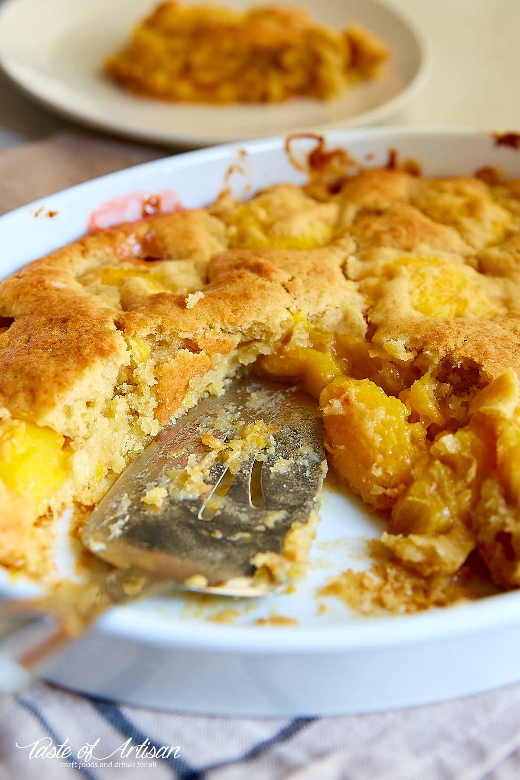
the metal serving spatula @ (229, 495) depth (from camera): 37.4 centimetres
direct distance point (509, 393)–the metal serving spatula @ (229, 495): 10.0 centimetres
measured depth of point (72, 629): 29.4 centimetres
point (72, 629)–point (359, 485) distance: 12.7 centimetres
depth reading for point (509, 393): 36.1 centimetres
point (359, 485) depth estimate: 38.3 centimetres
